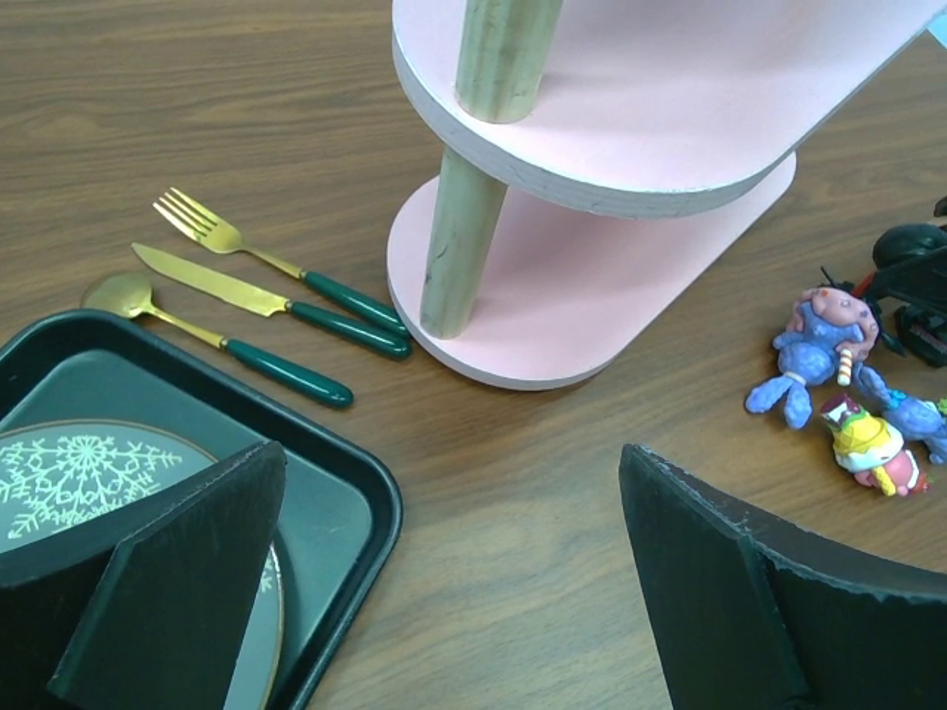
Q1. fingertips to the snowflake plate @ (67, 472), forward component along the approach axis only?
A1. approx. 74 millimeters

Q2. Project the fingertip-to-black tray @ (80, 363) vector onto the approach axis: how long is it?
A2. approx. 143 millimeters

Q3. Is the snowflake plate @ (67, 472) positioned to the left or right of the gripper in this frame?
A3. left

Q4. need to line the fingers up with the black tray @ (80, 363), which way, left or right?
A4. left

